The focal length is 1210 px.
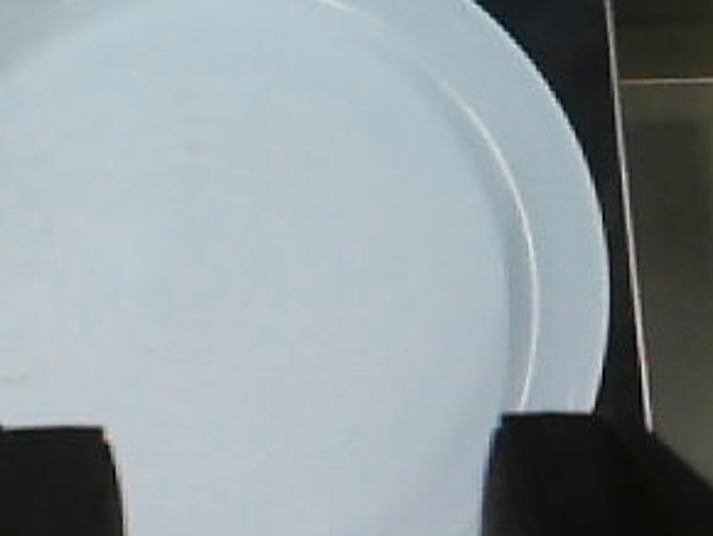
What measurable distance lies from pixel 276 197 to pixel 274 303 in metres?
0.026

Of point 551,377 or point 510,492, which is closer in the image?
point 510,492

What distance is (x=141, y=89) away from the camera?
298mm

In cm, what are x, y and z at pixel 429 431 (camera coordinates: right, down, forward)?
(1.5, 3.5, 26.6)

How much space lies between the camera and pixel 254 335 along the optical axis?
0.276m

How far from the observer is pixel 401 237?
28.2cm

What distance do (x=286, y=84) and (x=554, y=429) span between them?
20.2cm

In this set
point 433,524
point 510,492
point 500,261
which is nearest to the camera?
point 510,492

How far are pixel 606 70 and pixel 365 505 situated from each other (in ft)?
0.390

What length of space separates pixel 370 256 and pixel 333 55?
2.08 inches

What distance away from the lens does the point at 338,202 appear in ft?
0.937

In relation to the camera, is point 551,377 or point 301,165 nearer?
point 551,377

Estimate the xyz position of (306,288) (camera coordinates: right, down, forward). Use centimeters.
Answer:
(-1.2, 0.5, 27.9)

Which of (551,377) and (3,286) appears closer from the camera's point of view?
(551,377)

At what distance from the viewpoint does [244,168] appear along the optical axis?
290 mm

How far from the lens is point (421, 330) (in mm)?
274

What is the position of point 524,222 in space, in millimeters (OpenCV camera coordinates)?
(38, -10, 279)

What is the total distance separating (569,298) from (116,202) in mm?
107

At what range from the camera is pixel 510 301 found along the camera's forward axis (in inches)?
10.85

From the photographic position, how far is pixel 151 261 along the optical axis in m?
0.283

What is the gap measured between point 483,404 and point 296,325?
44mm

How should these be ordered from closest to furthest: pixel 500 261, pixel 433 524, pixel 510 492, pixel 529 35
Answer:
pixel 510 492
pixel 433 524
pixel 500 261
pixel 529 35

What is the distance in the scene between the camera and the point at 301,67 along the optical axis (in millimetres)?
297
